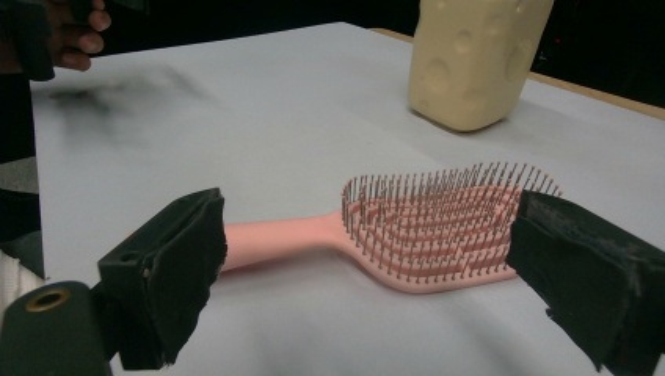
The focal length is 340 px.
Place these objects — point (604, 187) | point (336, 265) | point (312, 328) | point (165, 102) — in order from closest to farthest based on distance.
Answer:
point (312, 328)
point (336, 265)
point (604, 187)
point (165, 102)

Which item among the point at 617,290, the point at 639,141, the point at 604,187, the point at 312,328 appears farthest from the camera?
the point at 639,141

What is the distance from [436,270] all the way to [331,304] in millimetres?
56

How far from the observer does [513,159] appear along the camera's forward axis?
27.2 cm

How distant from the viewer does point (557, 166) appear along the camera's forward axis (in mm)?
262

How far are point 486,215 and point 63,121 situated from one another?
0.381 metres

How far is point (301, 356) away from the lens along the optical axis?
0.486 feet

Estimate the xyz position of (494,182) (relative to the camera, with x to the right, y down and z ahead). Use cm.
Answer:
(11.9, -0.5, 24.7)

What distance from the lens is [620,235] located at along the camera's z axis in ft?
0.220

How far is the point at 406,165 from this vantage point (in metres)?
0.264

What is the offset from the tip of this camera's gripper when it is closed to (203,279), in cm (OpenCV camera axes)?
(-3.9, 1.3, -3.2)

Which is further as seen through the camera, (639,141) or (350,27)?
(350,27)

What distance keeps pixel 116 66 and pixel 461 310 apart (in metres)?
0.508

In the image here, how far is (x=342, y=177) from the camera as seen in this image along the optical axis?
252mm

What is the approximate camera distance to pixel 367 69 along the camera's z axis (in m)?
0.437

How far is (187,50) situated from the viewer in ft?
1.669

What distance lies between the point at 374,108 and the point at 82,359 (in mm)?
325

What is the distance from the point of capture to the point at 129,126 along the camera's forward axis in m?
0.317

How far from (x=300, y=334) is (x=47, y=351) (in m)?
0.119

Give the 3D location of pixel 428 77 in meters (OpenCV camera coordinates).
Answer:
(0.086, -0.098, 0.298)

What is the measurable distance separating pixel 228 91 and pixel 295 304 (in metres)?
0.288

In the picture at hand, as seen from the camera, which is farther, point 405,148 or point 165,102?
point 165,102

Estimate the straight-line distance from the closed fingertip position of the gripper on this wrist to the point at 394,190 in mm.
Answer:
131

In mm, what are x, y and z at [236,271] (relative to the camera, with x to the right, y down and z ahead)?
(-51, 45, 184)

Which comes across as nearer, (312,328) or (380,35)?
(312,328)

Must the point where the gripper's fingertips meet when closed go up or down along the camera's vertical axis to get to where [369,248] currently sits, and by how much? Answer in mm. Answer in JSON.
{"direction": "down", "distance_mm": 23}

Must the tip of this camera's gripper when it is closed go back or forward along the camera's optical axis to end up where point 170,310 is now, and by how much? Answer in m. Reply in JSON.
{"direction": "back", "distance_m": 0.046}
